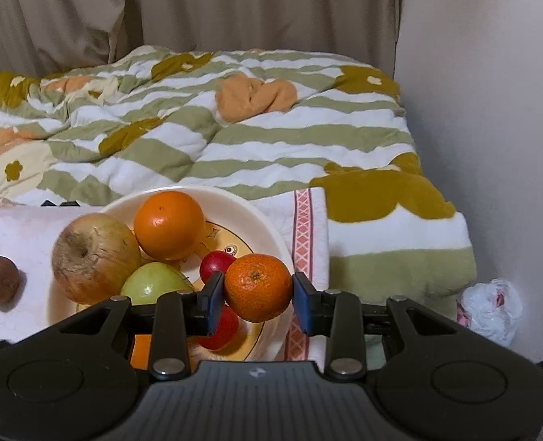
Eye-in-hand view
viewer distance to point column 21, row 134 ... 710 mm.
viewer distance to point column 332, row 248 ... 394 mm.
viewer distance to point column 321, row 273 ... 237 mm.
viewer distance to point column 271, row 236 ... 226 mm.
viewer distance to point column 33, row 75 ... 1066 mm.
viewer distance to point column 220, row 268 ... 212 mm.
